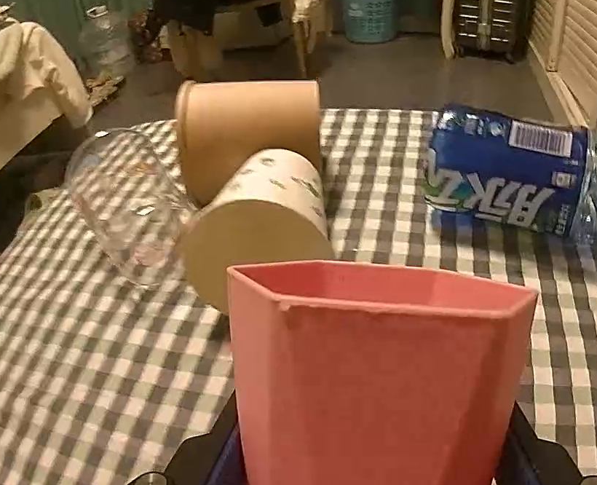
Q1. Give me the range from the camera to the spot at <512, 79>. Reply in plain English.
A1. The camera is separated from the spot at <512, 79> by 1721 millimeters.

Q2. Need depth of the spot at <44, 392> from the camera. Reply in plain English.
A2. Seen from the camera, the spot at <44, 392> lies at a depth of 210 millimeters.

Q3. Which sits closer to the camera, the spot at <119, 355> or the spot at <261, 143>, in this frame? Reply in plain English.
A3. Comparing the spot at <119, 355> with the spot at <261, 143>, the nearer to the camera is the spot at <119, 355>.

Q4. Let me know the depth of the spot at <316, 234>. Reply in plain English.
A4. The depth at the spot at <316, 234> is 194 millimeters.

Q5. distance camera the spot at <237, 6>
Reply in plain English.
A5. The camera is separated from the spot at <237, 6> by 1546 millimeters.

Q6. Where along the depth axis is the spot at <457, 15>, counting from the camera? Reply in plain English.
A6. In camera coordinates, the spot at <457, 15> has a depth of 1836 millimeters.

